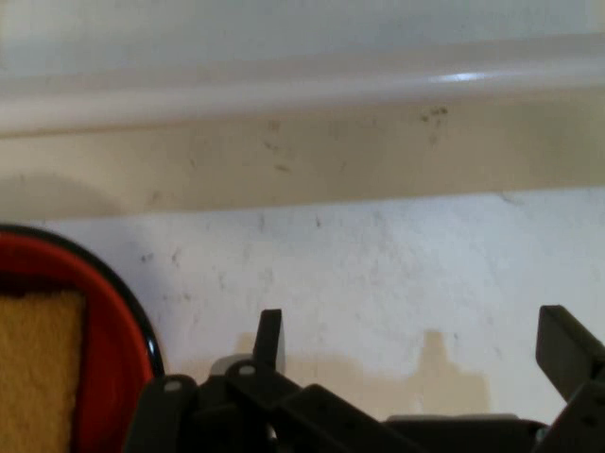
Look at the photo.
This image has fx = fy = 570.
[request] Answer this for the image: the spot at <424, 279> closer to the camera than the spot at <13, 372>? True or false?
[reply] false
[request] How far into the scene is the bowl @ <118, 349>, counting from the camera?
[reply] 30.0 cm
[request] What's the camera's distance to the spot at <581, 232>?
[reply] 31.1 cm
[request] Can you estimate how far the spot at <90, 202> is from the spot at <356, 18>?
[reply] 18.8 cm
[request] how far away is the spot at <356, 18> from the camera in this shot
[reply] 33.6 cm
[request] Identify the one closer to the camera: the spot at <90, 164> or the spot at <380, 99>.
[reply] the spot at <380, 99>
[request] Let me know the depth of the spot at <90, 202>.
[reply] 33.0 cm
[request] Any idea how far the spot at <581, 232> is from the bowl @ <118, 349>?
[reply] 25.4 cm
